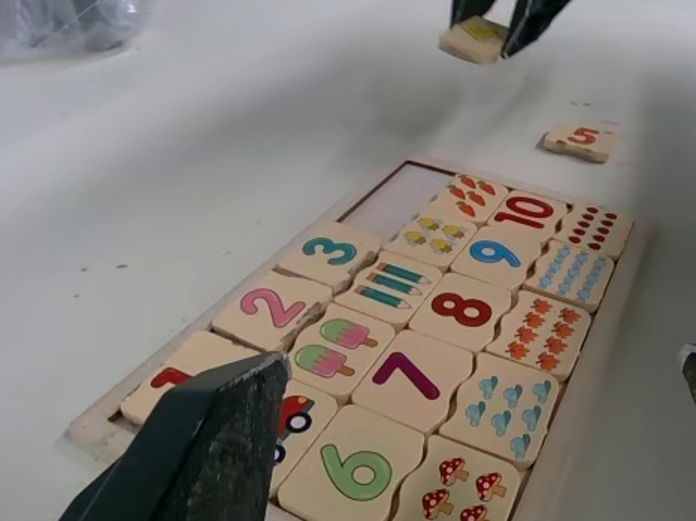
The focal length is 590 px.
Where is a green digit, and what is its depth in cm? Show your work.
Location: (339, 472)
Endpoints: (324, 468), (390, 480)
Span in pixels = √((390 − 324)² + (480 − 468)²) = 67 px
Real span ≈ 1.8 cm
Distance = focal length × real span ÷ span in pixels = 590 × 1.8 ÷ 67 = 15.9 cm
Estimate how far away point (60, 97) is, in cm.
33.1
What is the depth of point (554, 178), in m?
0.294
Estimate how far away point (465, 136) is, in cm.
32.4
